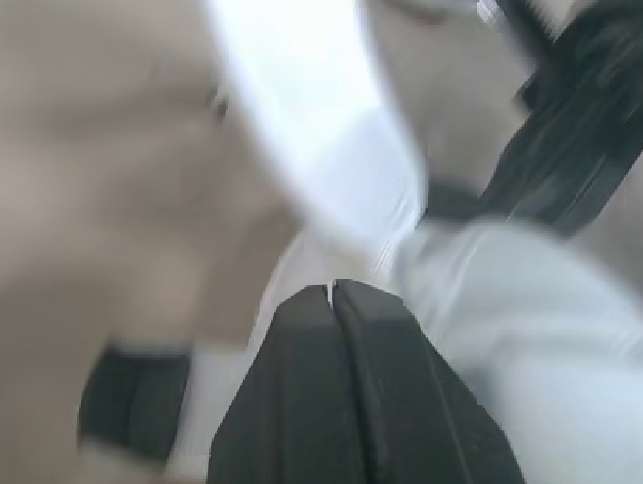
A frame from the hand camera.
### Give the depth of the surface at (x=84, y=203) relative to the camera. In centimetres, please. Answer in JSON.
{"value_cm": 16.3}

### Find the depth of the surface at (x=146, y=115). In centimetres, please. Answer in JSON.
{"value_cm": 19.8}

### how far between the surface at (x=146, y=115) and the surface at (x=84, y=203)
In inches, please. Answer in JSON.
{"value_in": 1.8}

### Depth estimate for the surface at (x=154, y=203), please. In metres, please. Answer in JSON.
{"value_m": 0.176}

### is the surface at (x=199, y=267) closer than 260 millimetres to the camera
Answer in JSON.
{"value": true}

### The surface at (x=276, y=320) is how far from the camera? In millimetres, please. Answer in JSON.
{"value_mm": 77}

